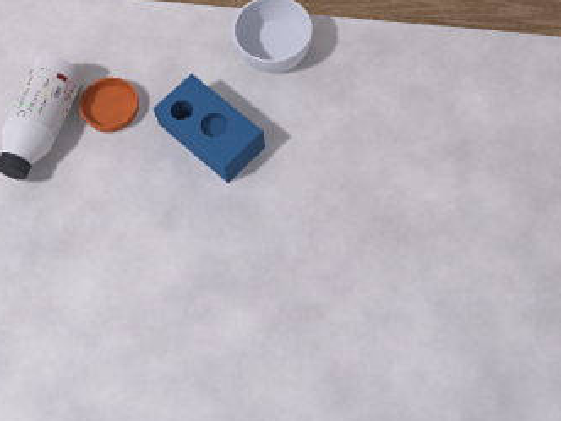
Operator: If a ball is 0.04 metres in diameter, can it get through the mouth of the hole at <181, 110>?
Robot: no
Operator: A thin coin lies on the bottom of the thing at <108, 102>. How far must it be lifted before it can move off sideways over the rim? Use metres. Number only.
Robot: 0.01
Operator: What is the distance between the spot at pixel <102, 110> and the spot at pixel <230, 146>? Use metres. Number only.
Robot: 0.15
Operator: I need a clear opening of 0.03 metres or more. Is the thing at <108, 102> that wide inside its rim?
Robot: yes
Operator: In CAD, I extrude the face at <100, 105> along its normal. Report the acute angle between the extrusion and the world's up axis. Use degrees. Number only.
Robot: 0
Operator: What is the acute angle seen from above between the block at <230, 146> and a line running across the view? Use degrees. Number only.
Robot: 43
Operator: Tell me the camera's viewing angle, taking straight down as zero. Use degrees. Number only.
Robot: 23
